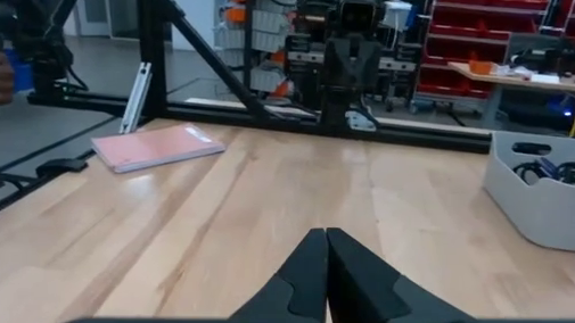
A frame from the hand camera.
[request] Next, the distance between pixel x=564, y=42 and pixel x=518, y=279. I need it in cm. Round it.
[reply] approx. 270 centimeters
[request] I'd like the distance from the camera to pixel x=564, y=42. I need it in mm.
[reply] approx. 2376 millimeters
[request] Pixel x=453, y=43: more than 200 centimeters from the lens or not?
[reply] yes
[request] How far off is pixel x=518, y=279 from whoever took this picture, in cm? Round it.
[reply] approx. 35 centimeters
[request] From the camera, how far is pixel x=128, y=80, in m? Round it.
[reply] approx. 3.92 meters
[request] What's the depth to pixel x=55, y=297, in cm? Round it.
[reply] approx. 28 centimeters
